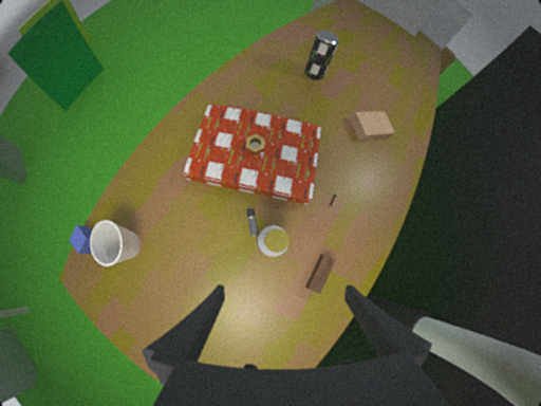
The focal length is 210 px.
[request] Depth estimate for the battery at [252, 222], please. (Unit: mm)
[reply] 368
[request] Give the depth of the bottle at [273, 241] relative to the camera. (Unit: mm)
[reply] 256
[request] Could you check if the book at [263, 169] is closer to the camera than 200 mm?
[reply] no
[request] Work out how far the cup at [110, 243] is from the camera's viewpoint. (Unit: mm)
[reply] 313
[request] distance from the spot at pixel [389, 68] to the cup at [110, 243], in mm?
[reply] 923
